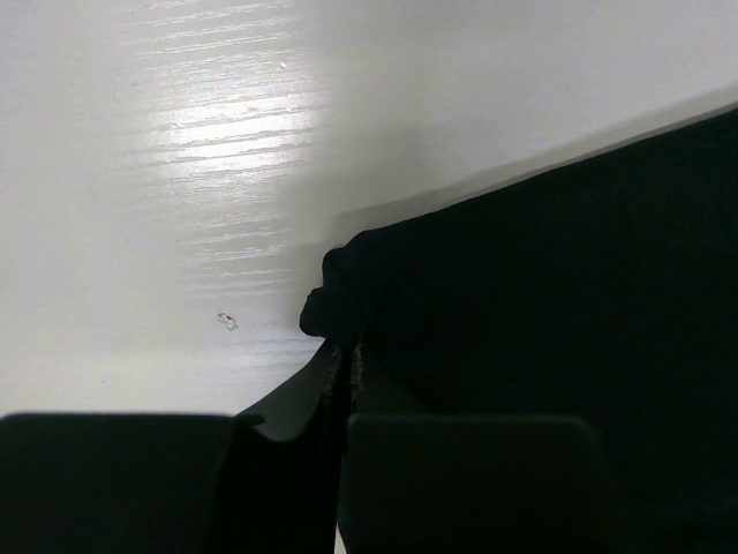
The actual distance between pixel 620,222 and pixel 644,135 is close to 1.0 inches.
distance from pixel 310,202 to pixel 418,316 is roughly 1.9 inches
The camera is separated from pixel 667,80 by 4.9 inches.
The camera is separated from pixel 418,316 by 5.8 inches.
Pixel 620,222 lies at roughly 5.3 inches from the camera.
